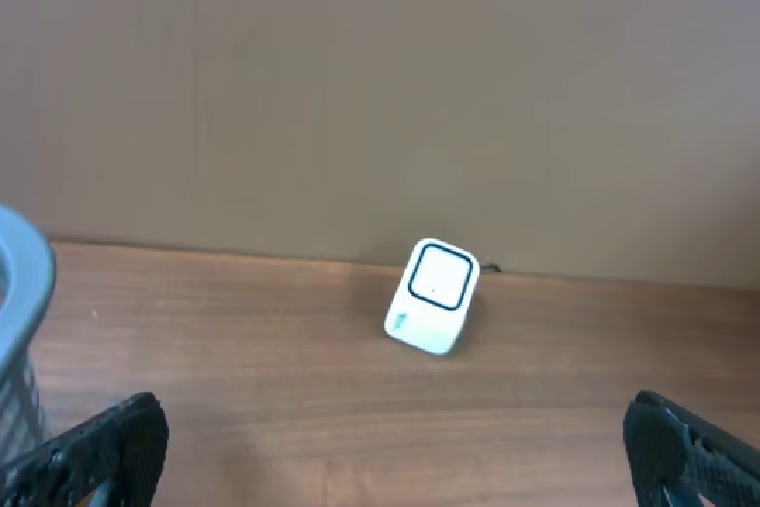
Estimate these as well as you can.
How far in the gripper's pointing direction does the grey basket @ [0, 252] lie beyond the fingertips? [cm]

The axial distance from the jaws to the grey basket @ [0, 252] is 13.0 cm.

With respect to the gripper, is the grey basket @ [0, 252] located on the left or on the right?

In the photo, the grey basket @ [0, 252] is found to the left of the gripper.

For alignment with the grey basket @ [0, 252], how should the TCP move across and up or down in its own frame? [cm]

To line the gripper up with the grey basket @ [0, 252] in its own frame, it should move 19.9 cm to the left and 2.5 cm down.

